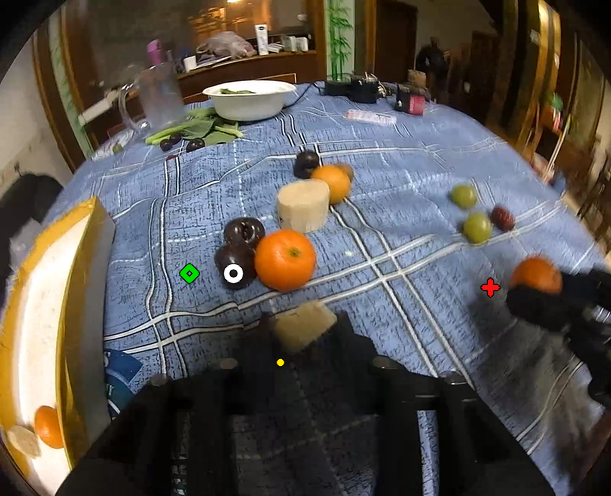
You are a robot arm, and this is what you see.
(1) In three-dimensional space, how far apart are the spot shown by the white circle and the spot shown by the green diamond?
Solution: 4 centimetres.
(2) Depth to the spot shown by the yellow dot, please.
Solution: 11 centimetres.
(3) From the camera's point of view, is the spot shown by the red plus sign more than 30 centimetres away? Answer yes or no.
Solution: No.
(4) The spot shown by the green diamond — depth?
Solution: 15 centimetres.
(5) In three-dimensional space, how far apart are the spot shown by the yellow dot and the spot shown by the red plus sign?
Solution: 15 centimetres.
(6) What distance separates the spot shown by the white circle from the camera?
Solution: 13 centimetres.
